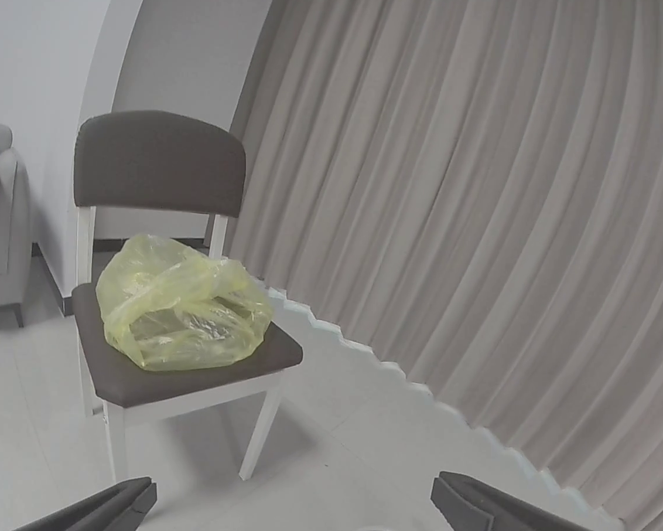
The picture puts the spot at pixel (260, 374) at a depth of 18.8in.
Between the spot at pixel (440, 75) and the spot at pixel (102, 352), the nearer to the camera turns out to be the spot at pixel (102, 352).
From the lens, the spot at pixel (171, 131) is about 22.8in away.
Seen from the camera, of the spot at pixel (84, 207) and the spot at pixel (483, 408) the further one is the spot at pixel (483, 408).
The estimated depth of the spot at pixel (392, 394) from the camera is 53.3in.
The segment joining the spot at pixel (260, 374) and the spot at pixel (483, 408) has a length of 49.8in.
